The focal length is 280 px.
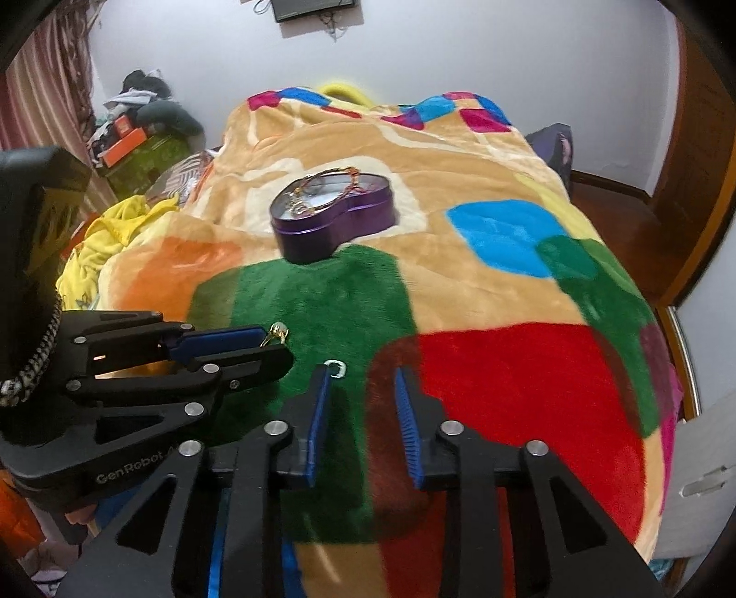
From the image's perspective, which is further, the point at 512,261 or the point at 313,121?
the point at 313,121

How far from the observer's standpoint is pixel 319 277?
186mm

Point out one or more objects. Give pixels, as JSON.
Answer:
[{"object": "small clear ring", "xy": [337, 368]}]

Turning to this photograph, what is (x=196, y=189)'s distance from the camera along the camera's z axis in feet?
1.858

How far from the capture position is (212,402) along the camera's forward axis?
0.091 m

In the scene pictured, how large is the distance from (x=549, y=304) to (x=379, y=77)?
1466 millimetres

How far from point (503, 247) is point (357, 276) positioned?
0.105 m

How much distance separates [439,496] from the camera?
0.094 metres

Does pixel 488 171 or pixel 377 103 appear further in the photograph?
pixel 377 103

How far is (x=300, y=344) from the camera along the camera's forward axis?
15.3 cm

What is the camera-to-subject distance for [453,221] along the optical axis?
211 mm

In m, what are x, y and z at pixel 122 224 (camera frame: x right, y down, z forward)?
(-0.580, -0.197, 0.496)

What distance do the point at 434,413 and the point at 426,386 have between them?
40mm

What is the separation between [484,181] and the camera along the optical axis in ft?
0.780

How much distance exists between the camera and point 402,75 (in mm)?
1050

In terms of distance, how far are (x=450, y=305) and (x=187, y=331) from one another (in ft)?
0.462

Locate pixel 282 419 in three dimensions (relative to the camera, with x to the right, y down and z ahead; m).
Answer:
(-0.024, 0.036, 0.083)

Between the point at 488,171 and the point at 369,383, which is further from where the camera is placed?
the point at 488,171
